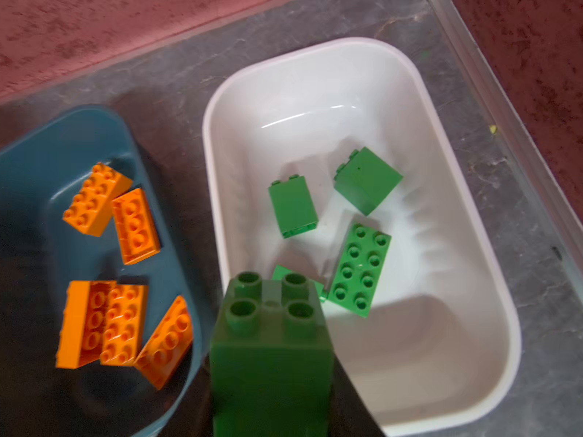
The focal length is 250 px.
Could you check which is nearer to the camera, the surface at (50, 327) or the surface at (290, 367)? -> The surface at (290, 367).
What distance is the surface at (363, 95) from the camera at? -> 22.9 cm.
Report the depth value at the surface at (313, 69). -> 20.6 cm.
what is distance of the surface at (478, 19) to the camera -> 31.2 cm.
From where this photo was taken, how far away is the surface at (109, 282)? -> 21.5 cm.
